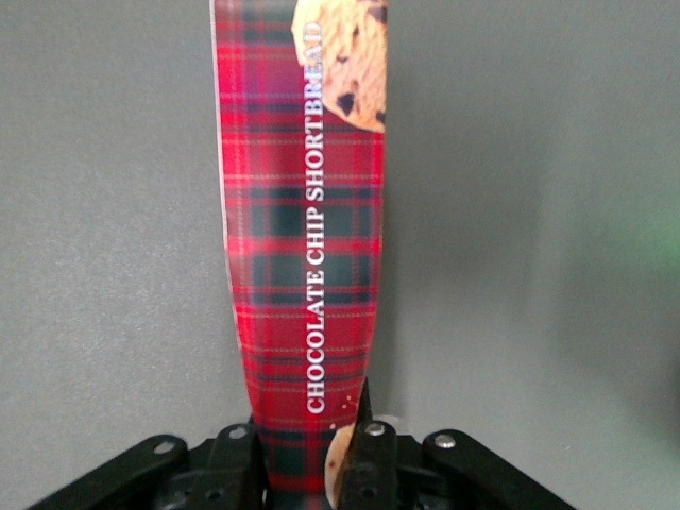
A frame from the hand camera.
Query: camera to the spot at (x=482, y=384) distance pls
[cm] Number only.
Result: 21.0
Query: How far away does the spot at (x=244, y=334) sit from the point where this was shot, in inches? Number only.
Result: 3.8
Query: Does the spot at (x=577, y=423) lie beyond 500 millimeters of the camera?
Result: nope
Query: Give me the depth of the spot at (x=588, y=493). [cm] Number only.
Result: 22.8
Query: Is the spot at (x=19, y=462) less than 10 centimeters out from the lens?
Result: nope
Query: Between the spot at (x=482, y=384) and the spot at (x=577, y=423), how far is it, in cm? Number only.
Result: 6.1
